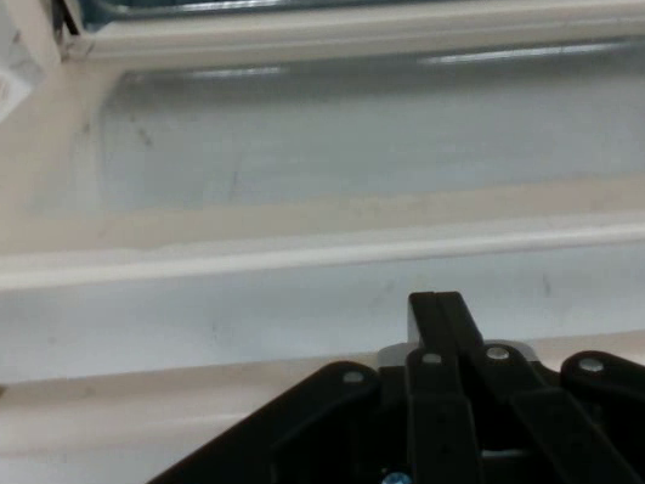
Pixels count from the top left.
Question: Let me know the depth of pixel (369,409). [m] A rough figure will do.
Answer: 0.13 m

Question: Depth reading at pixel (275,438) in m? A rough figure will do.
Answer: 0.12 m

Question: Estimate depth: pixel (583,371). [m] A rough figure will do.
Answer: 0.14 m

